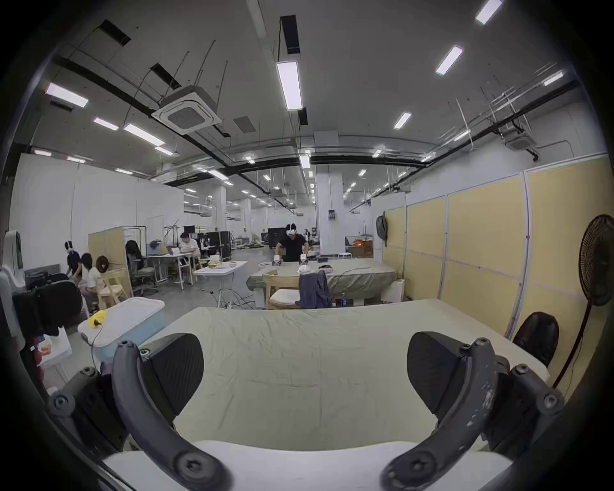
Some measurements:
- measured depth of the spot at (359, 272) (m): 2.3
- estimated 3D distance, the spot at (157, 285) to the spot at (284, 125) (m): 6.7
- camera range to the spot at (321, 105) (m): 4.9
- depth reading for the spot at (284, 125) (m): 5.9
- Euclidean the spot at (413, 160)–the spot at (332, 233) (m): 4.5
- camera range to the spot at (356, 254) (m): 6.7
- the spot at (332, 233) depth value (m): 7.0
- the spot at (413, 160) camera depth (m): 6.0
